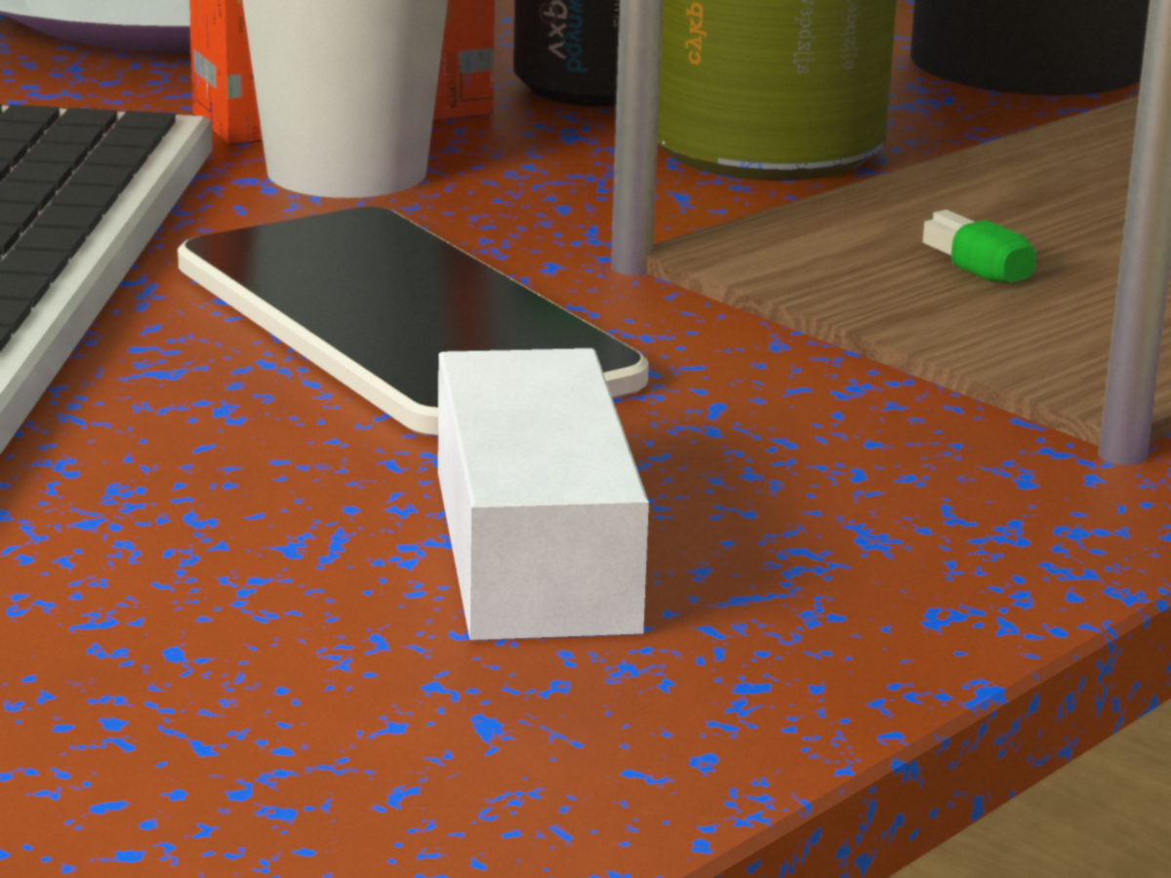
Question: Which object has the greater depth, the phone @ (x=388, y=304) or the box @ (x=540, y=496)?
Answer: The phone is farther.

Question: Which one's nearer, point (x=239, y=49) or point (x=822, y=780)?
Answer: Point (x=822, y=780) is closest.

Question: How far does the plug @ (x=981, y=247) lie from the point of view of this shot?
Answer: Approximately 77.7 cm.

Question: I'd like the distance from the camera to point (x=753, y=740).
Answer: Around 54.9 cm.

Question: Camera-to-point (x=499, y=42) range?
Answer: The depth is 102.1 cm.

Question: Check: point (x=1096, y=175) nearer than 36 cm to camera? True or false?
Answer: false

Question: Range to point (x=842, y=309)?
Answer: About 75.8 cm from the camera.

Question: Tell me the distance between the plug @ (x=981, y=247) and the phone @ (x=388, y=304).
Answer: It's about 17.2 cm.

